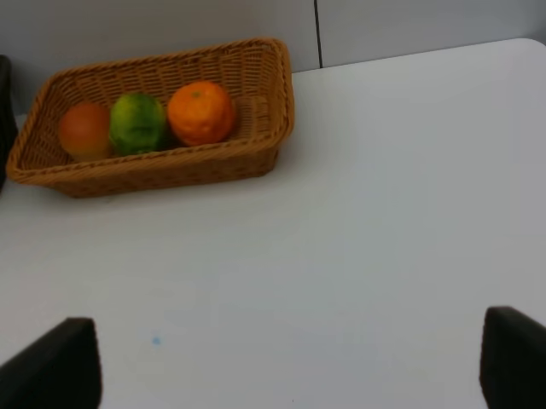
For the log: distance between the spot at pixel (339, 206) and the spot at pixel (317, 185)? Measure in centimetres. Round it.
4 cm.
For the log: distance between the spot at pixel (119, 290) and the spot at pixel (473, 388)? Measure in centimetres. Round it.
31 cm.
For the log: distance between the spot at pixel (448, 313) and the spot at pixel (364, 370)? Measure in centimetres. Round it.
8 cm.
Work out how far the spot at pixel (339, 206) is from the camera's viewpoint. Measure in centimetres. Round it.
50 cm.
